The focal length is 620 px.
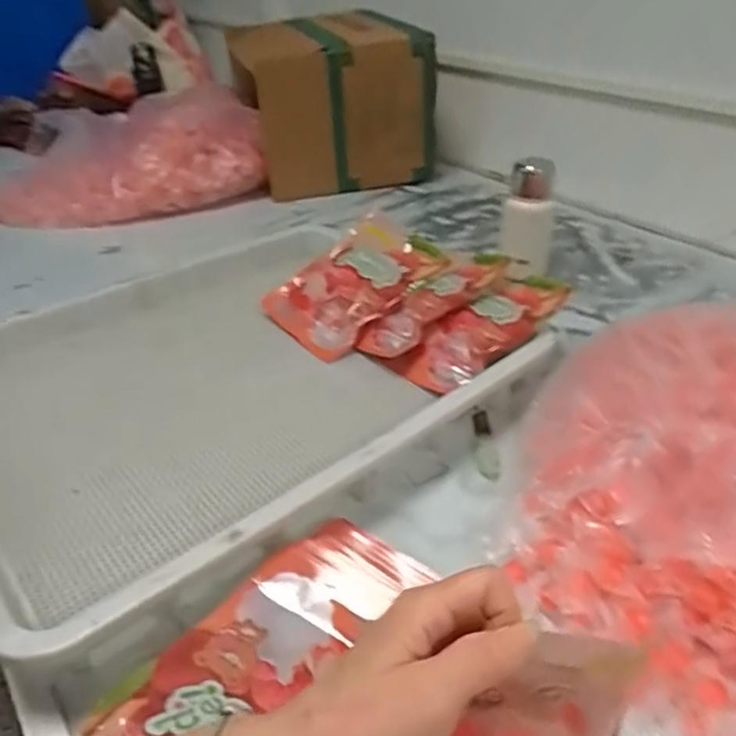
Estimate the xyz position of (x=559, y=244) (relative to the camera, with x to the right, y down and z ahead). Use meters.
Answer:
(0.340, -0.220, 1.106)

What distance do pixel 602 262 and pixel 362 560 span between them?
769mm

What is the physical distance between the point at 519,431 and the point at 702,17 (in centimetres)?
135.3

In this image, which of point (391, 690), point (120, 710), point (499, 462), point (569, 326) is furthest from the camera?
point (569, 326)

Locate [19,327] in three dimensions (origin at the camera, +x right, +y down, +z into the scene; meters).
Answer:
(-0.430, -0.050, 0.765)

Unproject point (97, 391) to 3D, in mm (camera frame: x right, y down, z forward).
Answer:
(-352, 30, 808)

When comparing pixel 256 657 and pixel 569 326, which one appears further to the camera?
pixel 569 326

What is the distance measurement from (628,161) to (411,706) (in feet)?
4.18

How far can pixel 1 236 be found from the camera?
107.1cm

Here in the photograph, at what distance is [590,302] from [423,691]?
2.608 feet

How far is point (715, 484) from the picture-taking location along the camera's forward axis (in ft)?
1.68

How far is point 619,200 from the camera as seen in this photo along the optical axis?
1.30 metres

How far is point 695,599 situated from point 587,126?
3.464 feet

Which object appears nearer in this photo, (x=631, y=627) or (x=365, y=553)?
(x=631, y=627)

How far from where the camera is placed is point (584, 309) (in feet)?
3.05

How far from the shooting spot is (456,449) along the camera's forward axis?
681mm

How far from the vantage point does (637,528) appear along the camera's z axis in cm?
50.6

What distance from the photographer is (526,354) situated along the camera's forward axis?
2.292 feet

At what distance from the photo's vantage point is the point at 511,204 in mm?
953

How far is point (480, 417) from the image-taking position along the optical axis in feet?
2.35

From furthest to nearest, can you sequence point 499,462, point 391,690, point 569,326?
point 569,326
point 499,462
point 391,690

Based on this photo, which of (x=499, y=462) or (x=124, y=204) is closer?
(x=499, y=462)

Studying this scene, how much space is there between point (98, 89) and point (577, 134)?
1.16 m
